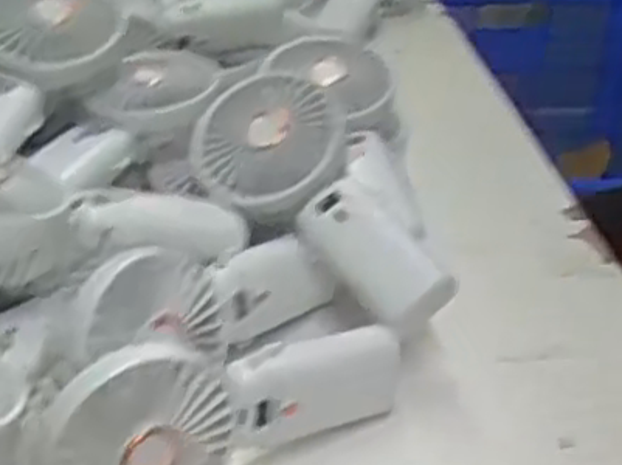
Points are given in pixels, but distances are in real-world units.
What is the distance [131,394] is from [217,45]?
39.0 centimetres

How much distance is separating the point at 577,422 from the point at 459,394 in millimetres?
62

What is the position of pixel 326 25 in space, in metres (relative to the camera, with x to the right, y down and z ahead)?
(0.014, -0.183, 0.910)

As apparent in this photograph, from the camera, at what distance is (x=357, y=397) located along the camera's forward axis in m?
0.51

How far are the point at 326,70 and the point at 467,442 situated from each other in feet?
0.84

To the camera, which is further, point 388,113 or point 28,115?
point 388,113

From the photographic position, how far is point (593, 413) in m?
0.53

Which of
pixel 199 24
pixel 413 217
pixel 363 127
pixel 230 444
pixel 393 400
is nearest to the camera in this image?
pixel 230 444

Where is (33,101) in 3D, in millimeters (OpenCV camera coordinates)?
(-156, -74, 586)

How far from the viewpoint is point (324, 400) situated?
49.6 cm

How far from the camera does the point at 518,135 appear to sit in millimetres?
778

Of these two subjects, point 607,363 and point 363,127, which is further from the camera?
point 363,127

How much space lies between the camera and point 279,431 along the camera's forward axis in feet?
1.59

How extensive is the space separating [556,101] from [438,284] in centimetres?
131.9

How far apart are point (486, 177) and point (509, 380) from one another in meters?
0.19

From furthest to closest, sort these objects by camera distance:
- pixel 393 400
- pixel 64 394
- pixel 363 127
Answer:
pixel 363 127
pixel 393 400
pixel 64 394

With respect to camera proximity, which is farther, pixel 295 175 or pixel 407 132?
pixel 407 132

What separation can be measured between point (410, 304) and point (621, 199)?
634 millimetres

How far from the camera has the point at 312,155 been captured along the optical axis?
0.60 meters

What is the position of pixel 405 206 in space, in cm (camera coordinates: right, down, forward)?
(5.4, -1.5, 58.7)

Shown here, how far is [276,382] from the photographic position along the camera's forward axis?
1.566 ft

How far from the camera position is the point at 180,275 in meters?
0.52

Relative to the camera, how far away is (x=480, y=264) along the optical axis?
2.090 feet
